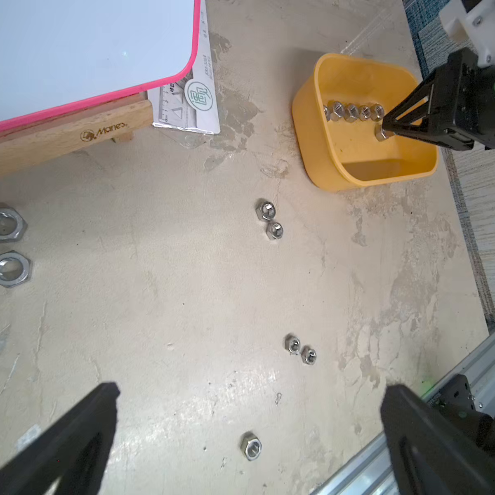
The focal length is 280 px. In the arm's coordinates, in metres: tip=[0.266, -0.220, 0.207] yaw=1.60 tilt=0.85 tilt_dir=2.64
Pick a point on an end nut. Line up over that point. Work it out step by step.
End nut: at (252, 446)
Where the gripper would land: (154, 344)
Gap right in the image: about 0.102 m
Gap up in the image: about -0.098 m
Image right, in the arm's axes = (cos(yaw), sin(yaw)) = (cos(1.60), sin(1.60)) = (-0.029, 1.000)
Image up, in the arm's axes = (-sin(yaw), cos(yaw)) = (-1.000, -0.029)
Move = gap right * image right + gap up * image up = 0.102 * (-0.029, 1.000) + (-0.098) * (-1.000, -0.029) = (0.095, 0.105) m
New position = tip + move = (0.266, -0.220) + (0.095, 0.105) = (0.361, -0.115) m
Length of the move = sqrt(0.095^2 + 0.105^2) = 0.142 m
Lined up to begin with (within 0.02 m)? 0.142 >= 0.02, so no
